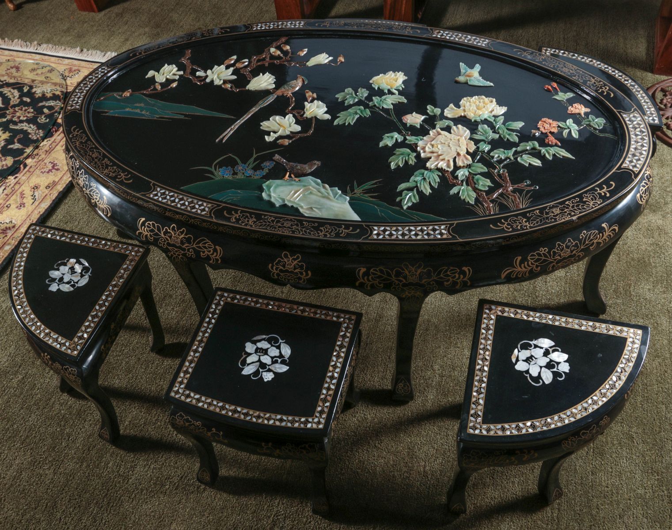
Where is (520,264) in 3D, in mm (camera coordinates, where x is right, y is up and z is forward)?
(413, 1, 1263)

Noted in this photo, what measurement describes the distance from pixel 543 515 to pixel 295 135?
1185 mm

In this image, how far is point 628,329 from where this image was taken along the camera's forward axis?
1.32 m

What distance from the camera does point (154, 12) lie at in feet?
10.9

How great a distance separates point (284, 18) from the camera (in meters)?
3.13

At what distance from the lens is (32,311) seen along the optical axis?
1422mm

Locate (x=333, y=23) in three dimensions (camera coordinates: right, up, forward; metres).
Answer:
(-0.01, 0.80, 1.88)

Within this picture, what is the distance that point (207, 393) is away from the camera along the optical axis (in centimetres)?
125

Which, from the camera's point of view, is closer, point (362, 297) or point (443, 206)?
point (443, 206)

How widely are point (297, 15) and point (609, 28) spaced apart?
1690mm

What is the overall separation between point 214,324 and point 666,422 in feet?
4.27

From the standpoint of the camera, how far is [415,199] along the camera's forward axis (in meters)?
1.32

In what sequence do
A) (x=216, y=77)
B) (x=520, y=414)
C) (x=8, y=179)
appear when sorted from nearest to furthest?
(x=520, y=414)
(x=216, y=77)
(x=8, y=179)

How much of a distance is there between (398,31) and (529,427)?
4.24 feet

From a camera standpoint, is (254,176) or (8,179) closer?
(254,176)

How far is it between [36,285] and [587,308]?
167 centimetres

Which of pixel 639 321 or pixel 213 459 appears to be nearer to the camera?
pixel 213 459

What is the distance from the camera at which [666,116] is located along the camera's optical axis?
249 centimetres

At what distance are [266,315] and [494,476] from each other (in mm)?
763

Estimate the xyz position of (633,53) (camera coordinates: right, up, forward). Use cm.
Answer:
(152, 108, 287)

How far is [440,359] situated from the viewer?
5.87ft

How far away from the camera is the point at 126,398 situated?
5.63 feet

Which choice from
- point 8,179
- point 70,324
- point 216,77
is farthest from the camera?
point 8,179
